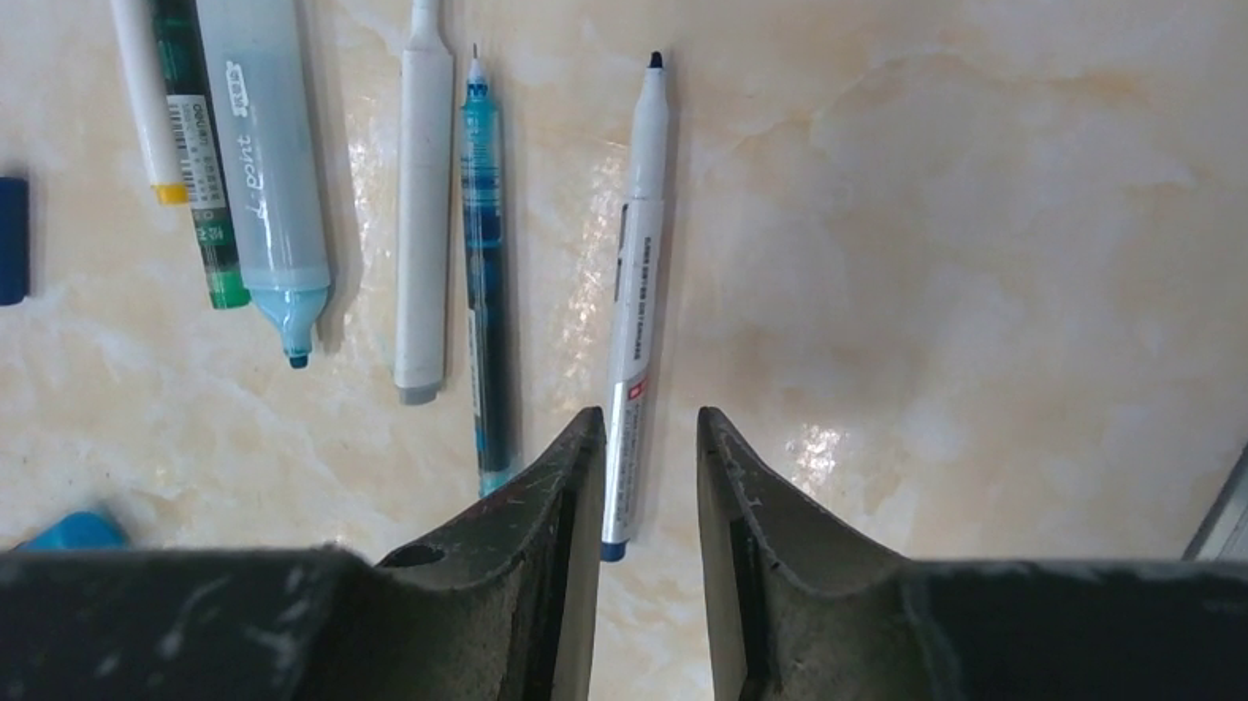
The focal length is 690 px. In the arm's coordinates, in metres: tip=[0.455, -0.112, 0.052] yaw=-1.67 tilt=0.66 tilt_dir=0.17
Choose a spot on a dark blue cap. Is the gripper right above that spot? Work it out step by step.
Dark blue cap: at (15, 222)
Where the gripper would land: (679, 375)
Error right in the picture ≈ -0.209 m
Error up in the picture ≈ 0.036 m
Picture right, in the arm's axes = (cos(yaw), sin(yaw)) = (cos(-1.67), sin(-1.67)) = (-0.099, -0.995)
Picture up, in the arm's axes = (-sin(yaw), cos(yaw)) = (0.995, -0.099)
Move = error right × picture right + error up × picture up = -0.209 × (-0.099, -0.995) + 0.036 × (0.995, -0.099) = (0.057, 0.204) m
Goal = tip + move = (0.455, -0.112) + (0.057, 0.204) = (0.512, 0.092) m
Length of the move = √(0.057² + 0.204²) = 0.212 m
Lined up (within 0.02 m)? 0.212 ≥ 0.02, so no
